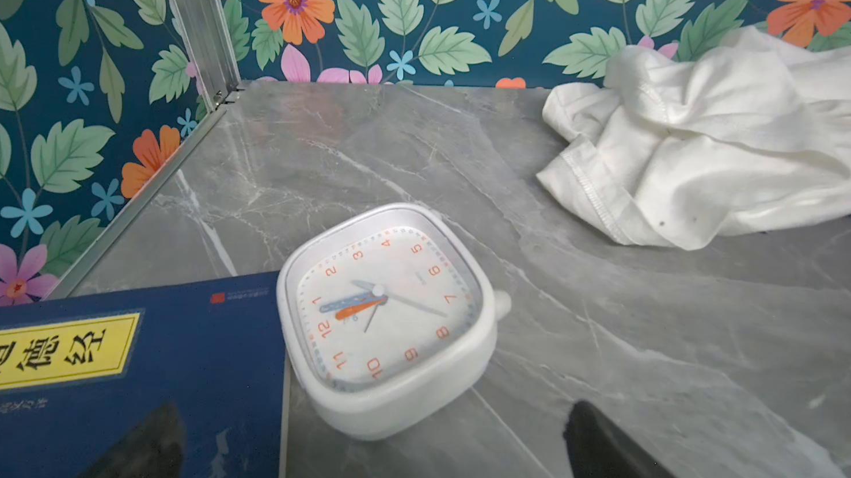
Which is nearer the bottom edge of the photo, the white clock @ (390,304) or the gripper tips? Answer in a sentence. The gripper tips are closer to the bottom edge than the white clock @ (390,304).
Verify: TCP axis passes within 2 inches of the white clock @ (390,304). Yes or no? yes
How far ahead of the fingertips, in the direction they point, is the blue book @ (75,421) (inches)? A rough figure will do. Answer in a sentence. The forward offset of the blue book @ (75,421) from the gripper's fingertips along the gripper's axis is 2 inches.
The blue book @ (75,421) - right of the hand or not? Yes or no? no
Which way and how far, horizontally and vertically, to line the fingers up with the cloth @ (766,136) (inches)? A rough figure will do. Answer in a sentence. Centering the claw on the cloth @ (766,136) means moving it 9 inches to the right and 1 inch up.
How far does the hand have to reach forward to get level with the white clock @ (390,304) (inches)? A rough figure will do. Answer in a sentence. Looking down the gripper's axis, the fingertips are behind the white clock @ (390,304) by 3 inches.
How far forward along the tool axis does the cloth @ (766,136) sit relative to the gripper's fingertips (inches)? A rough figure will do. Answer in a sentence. The approach-axis offset between the TCP and the cloth @ (766,136) is 6 inches.
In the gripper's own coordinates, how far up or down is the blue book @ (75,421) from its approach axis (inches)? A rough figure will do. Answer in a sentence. In gripper coordinates, the vertical correction needed to align with the blue book @ (75,421) is 3 inches down.
